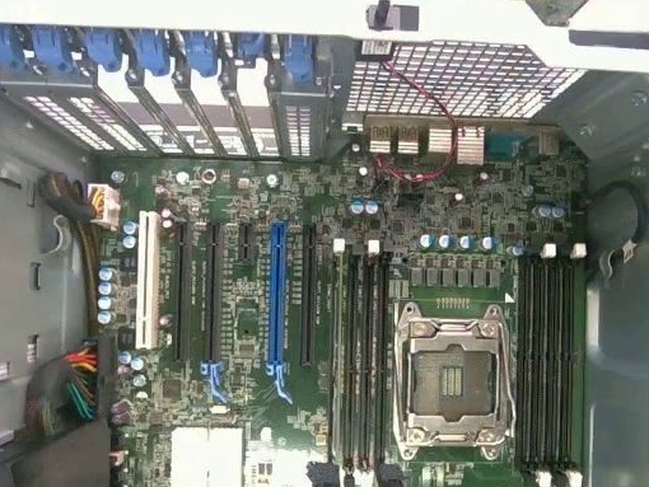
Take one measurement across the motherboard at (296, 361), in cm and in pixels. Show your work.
True size ≈ 30.4 cm
Endpoints: (119, 365), (581, 355)
Size in pixels = √((581 − 119)² + (365 − 355)²) = 462 px
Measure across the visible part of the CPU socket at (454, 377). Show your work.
True size ≈ 8.2 cm
Endpoints: (453, 445), (455, 319)
Size in pixels = √((455 − 453)² + (445 − 319)²) = 126 px
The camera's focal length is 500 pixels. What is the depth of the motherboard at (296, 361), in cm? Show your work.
Depth = focal length × true size ÷ size in pixels = 500 × 30.4 ÷ 462 = 32.9 cm
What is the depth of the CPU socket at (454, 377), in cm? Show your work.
Depth = focal length × true size ÷ size in pixels = 500 × 8.2 ÷ 126 = 32.5 cm
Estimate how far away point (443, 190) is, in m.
0.33
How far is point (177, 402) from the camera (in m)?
0.33
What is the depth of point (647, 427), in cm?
27.7
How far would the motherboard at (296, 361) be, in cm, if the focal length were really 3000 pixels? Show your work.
Depth = focal length × true size ÷ size in pixels = 3000 × 30.4 ÷ 462 = 197.4 cm
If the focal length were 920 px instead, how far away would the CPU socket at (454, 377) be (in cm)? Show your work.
Depth = focal length × true size ÷ size in pixels = 920 × 8.2 ÷ 126 = 59.9 cm
